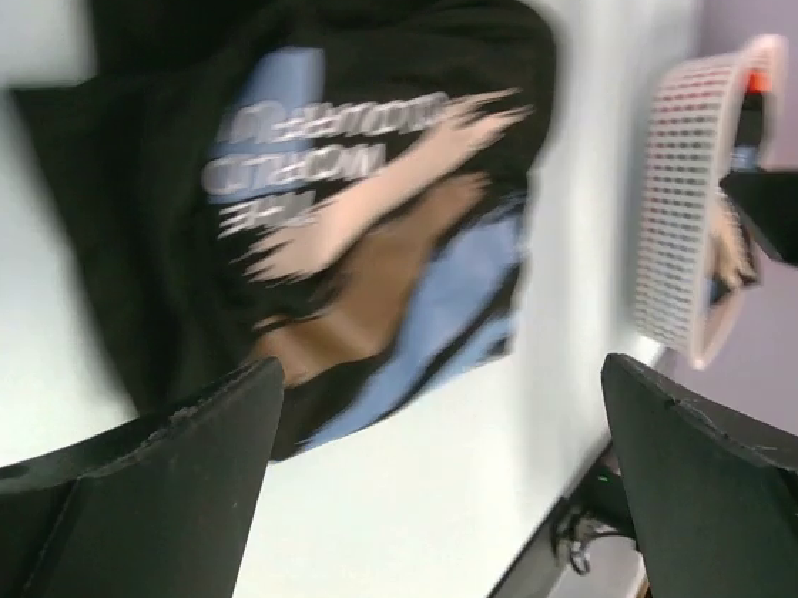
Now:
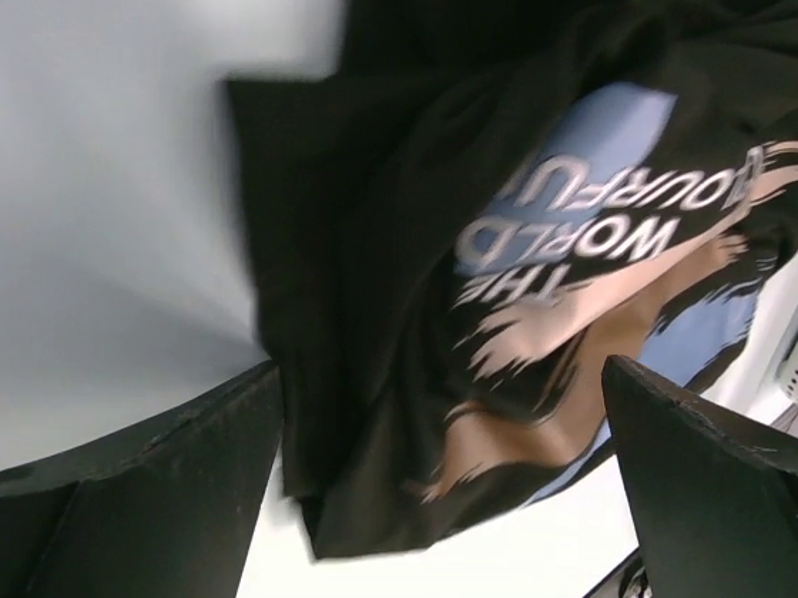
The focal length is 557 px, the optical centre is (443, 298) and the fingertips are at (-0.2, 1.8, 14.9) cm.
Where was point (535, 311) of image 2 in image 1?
[300, 231]
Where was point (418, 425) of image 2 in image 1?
[226, 331]
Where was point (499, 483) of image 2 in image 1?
[329, 384]
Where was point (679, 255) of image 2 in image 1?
[408, 179]
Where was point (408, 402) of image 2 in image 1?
[211, 314]
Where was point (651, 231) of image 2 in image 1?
[367, 154]
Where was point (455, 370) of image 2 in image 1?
[241, 282]
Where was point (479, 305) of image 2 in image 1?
[247, 231]
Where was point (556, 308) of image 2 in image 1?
[314, 226]
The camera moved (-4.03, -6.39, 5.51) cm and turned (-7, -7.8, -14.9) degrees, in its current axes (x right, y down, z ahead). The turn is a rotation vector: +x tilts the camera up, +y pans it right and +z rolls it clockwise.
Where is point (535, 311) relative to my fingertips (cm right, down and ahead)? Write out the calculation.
Match in image 1: (300, 231)
Lens distortion: small
Corrected for the turn = (300, 231) rotated by (7, 7.8, 14.9) degrees = (406, 138)
Shift in y = 138 - 311 = -173 px
Pixels from centre = 138 - 298 = -160 px
Depth = (focal length × move down - pixels from centre × move ahead) / shift = (557 × (-6.39) - (-160) × 5.51) / (-173) = (-3559.23 - (-881.6)) / (-173) = -2677.63 / (-173) = 15.5 cm
Right of the camera = (x - centre x) × depth / focal length = (535 - 443) × 15.5 / 557 = 2.6 cm
Down from the camera = (y - centre y) × depth / focal length = (311 - 298) × 15.5 / 557 = 0.4 cm
From the fingertips = (right, down, depth) - fingertips = (2.6, 0.4, 15.5) - (-0.2, 1.8, 14.9) = (2.8, -1.4, 0.6) cm
Between the fingers? maybe
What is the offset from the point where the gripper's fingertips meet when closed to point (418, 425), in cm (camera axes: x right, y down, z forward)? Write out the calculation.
Match in image 1: (226, 331)
Lens distortion: small
Corrected for the turn = (226, 331) rotated by (7, 7.8, 14.9) degrees = (315, 218)
Shift in y = 218 - 425 = -207 px
Pixels from centre = 218 - 298 = -80 px
Depth = (focal length × move down - pixels from centre × move ahead) / shift = (557 × (-6.39) - (-80) × 5.51) / (-207) = (-3559.23 - (-440.8)) / (-207) = -3118.43 / (-207) = 15.1 cm
Right of the camera = (x - centre x) × depth / focal length = (418 - 443) × 15.1 / 557 = -0.7 cm
Down from the camera = (y - centre y) × depth / focal length = (425 - 298) × 15.1 / 557 = 3.4 cm
From the fingertips = (right, down, depth) - fingertips = (-0.7, 3.4, 15.1) - (-0.2, 1.8, 14.9) = (-0.5, 1.6, 0.2) cm
Between the fingers? maybe
